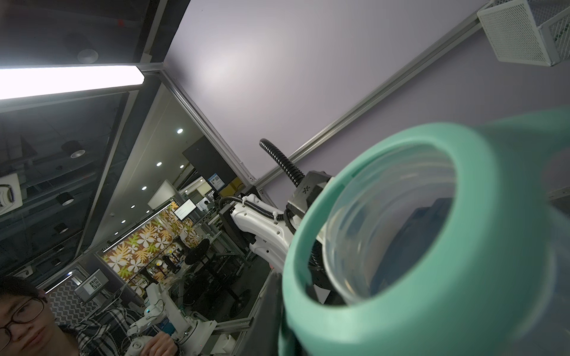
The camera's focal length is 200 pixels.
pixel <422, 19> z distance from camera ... 17.6 in
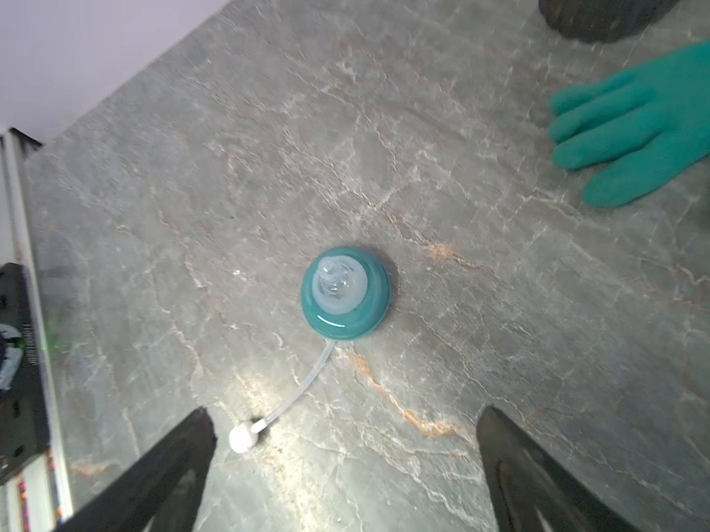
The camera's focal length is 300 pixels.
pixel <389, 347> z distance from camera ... 8.5 in
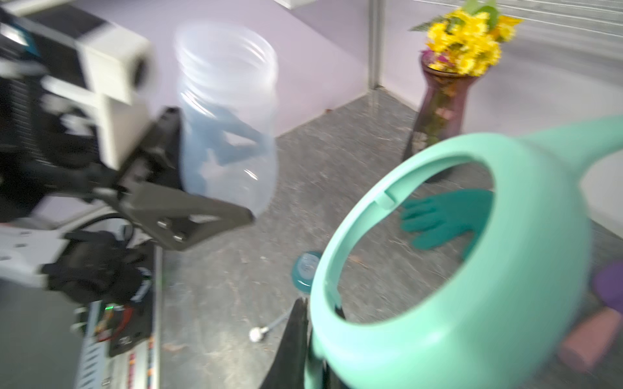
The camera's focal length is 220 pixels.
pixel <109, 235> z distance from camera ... 13.7 in
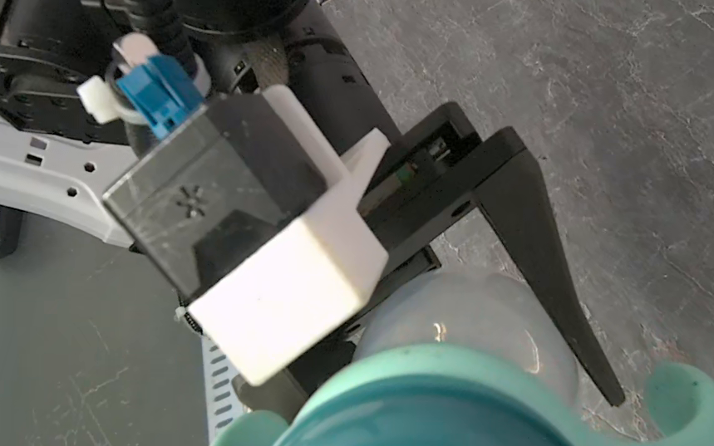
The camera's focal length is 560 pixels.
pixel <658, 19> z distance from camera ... 16.5 in
